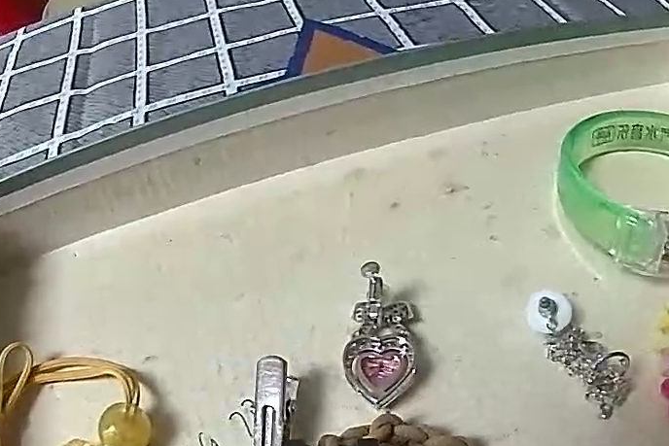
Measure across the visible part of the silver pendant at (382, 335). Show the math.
Physical size ≈ 1.5 cm
Edges: (351, 335), (411, 335)
Size in pixels = 411 − 351 = 60 px
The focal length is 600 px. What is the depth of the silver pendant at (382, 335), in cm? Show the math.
Distance from the camera = focal length × physical size / size in pixels = 600 × 1.5 / 60 = 15.0 cm
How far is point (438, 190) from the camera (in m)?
0.185
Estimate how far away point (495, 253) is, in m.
0.169
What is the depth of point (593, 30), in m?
0.190
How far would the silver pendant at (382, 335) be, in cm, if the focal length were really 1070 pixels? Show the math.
Distance from the camera = focal length × physical size / size in pixels = 1070 × 1.5 / 60 = 26.8 cm
